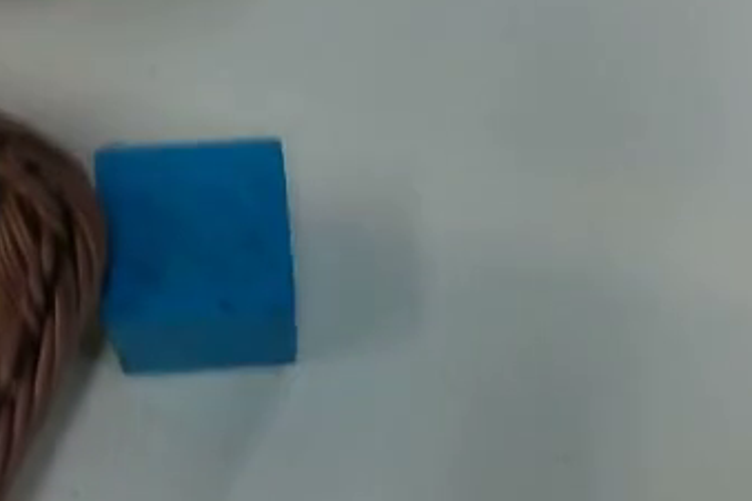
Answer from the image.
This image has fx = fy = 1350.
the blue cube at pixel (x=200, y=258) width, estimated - 4.7 centimetres
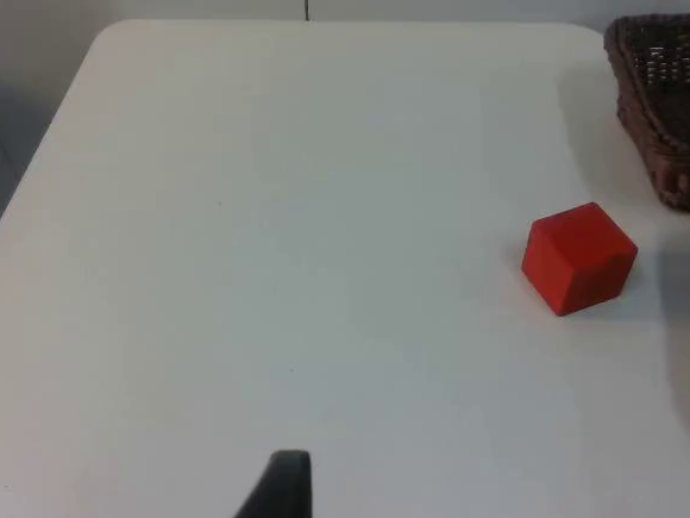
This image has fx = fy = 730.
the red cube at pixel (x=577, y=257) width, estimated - 7.3 centimetres
